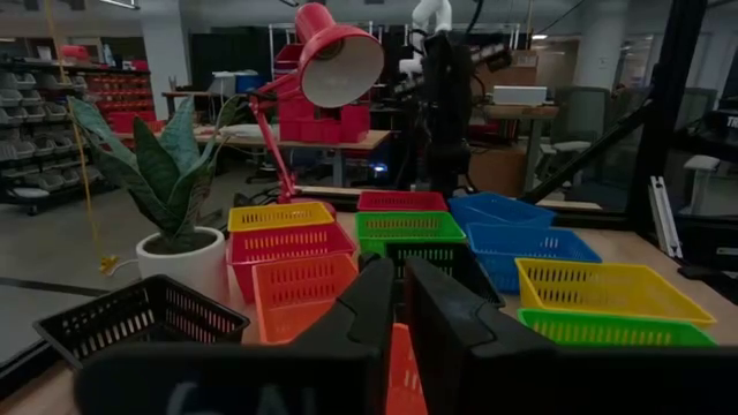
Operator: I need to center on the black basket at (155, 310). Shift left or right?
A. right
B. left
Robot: B.
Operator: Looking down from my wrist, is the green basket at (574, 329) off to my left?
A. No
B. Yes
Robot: A.
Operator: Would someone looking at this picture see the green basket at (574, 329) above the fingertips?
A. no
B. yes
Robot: A.
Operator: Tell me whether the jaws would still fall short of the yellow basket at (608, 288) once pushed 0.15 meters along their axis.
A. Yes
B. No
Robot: A.
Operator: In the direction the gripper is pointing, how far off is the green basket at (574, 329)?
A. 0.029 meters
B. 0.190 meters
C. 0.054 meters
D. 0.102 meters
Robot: B.
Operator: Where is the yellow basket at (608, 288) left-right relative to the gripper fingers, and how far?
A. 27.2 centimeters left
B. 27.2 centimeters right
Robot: B.
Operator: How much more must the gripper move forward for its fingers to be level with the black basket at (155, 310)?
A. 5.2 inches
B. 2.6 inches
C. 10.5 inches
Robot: C.
